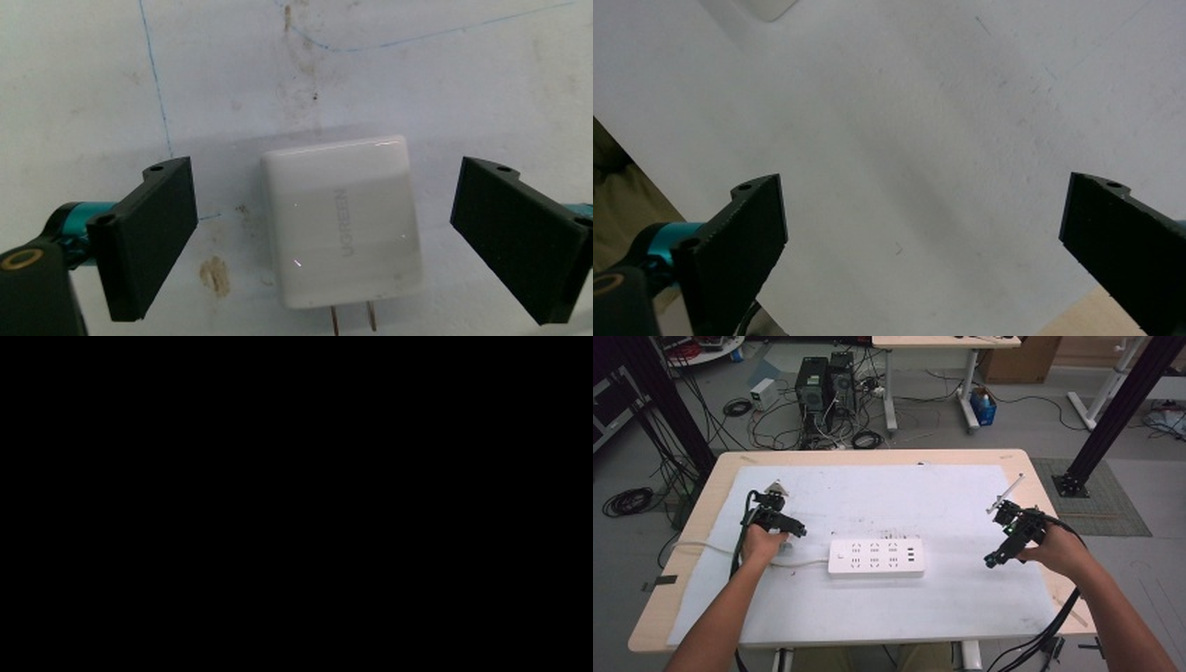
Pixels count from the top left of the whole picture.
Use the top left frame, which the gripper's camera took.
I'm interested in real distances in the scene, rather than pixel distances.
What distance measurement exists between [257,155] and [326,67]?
44 mm

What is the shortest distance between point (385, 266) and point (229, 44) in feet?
0.330

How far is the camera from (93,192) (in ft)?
0.401

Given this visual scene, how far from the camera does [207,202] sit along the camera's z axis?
121 mm

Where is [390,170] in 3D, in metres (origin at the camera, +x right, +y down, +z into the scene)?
(0.029, 0.001, 0.093)

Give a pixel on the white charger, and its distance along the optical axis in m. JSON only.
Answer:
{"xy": [343, 222], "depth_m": 0.093}

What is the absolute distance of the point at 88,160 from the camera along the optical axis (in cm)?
12.2

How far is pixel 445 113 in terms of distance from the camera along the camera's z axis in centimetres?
11.9

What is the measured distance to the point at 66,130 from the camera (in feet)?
0.402

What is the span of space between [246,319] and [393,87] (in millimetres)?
109

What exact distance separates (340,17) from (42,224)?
14.7cm

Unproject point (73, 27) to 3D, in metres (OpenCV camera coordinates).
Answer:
(-0.091, -0.058, 0.123)

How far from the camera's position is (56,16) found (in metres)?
0.123

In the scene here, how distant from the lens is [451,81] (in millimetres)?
119

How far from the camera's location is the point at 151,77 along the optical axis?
0.122 meters
